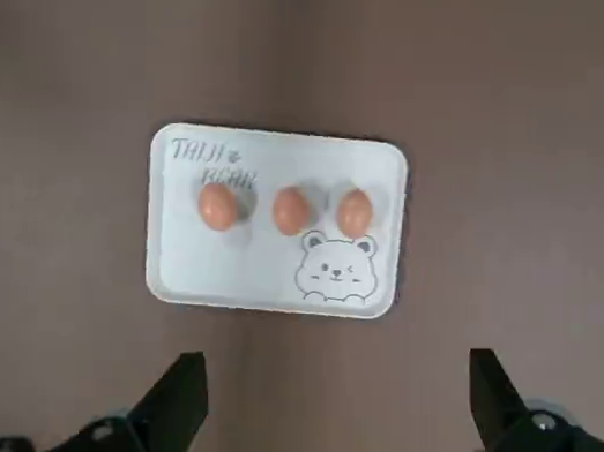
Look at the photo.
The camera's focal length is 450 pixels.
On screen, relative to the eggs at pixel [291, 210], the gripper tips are lower.
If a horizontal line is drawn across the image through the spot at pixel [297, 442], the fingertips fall above it.
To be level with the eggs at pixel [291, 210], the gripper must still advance 0.370m.
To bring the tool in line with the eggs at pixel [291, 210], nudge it left.
